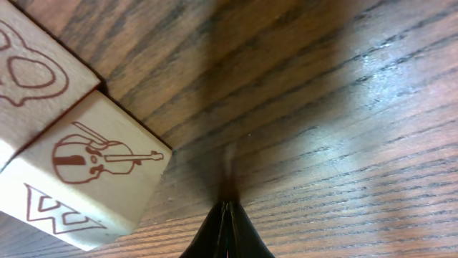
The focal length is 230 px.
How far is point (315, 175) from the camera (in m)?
0.081
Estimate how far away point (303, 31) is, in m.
0.052
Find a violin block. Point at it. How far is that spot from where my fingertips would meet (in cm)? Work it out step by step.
Where the fingertips would meet: pixel (226, 213), depth ≈ 9.5 cm
Violin block: pixel (79, 182), depth ≈ 5.6 cm
Ahead = object depth - fingertip depth = 5.6 - 9.5 = -3.9 cm
Right of the fingertips ≈ -3.6 cm
Down from the fingertips ≈ -2.2 cm
Distance = √(ahead² + right² + down²) = √((-3.9)² + (-3.6)² + (-2.2)²) = 5.7 cm
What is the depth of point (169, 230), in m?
0.118
